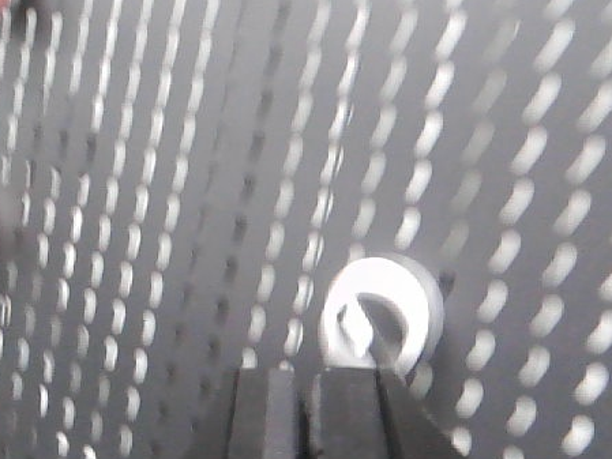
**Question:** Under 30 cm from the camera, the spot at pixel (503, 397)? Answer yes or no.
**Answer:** yes

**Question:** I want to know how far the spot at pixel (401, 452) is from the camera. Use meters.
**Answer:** The distance from the camera to the spot at pixel (401, 452) is 0.09 m.

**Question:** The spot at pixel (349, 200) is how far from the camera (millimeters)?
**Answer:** The estimated depth of the spot at pixel (349, 200) from the camera is 231 mm.

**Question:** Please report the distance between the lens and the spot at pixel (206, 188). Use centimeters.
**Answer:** Seen from the camera, the spot at pixel (206, 188) lies at a depth of 26 cm.

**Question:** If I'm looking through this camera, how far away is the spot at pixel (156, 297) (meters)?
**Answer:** Measured from the camera, the spot at pixel (156, 297) is 0.27 m away.

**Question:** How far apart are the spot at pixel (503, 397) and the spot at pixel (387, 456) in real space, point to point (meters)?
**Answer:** A string stretched from the spot at pixel (503, 397) to the spot at pixel (387, 456) would measure 0.13 m.

